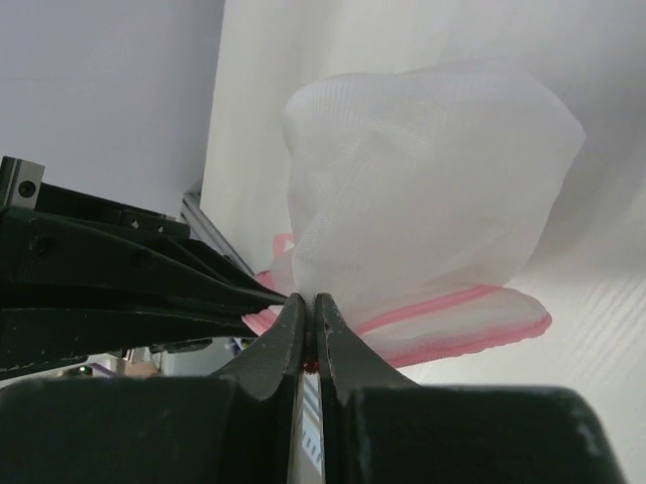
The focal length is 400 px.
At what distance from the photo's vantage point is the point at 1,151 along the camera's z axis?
56.5cm

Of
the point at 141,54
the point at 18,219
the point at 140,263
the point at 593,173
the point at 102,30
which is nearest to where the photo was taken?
the point at 18,219

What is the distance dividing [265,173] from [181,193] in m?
0.32

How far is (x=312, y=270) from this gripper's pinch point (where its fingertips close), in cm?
1.6

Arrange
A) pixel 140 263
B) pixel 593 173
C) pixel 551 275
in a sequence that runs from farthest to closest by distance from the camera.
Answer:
pixel 551 275 → pixel 593 173 → pixel 140 263

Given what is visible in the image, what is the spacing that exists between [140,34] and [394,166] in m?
0.60

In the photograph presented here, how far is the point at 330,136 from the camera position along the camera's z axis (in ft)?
0.56

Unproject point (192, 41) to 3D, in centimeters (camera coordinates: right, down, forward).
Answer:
(-21.2, -33.0, 63.5)

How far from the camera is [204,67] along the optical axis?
0.66 meters

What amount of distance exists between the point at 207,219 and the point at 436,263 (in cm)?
56.9

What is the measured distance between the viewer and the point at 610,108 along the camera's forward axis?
20.9 cm

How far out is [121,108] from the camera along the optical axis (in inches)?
24.64

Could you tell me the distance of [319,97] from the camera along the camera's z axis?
0.563 ft

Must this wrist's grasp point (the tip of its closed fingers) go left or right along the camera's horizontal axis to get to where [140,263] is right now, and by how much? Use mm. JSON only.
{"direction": "left", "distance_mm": 69}

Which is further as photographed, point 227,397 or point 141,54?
point 141,54

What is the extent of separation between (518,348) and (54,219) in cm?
26.9

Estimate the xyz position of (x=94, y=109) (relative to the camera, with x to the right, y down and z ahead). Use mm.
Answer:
(-353, -210, 605)

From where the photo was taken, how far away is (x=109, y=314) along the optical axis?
15.2 cm

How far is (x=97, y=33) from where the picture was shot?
561mm

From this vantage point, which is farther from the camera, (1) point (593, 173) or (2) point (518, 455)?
(1) point (593, 173)

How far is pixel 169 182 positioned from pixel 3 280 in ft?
2.09

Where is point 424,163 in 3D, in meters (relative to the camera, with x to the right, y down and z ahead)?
(0.042, -0.034, 0.164)

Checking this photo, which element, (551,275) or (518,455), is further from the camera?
(551,275)

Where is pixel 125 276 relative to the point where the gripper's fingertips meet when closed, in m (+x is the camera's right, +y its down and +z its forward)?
(-0.073, -0.008, 0.005)

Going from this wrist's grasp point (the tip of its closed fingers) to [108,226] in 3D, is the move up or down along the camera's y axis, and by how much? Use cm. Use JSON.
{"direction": "up", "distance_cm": 2.8}

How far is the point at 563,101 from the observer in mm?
226

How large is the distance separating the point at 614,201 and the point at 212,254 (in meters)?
0.22
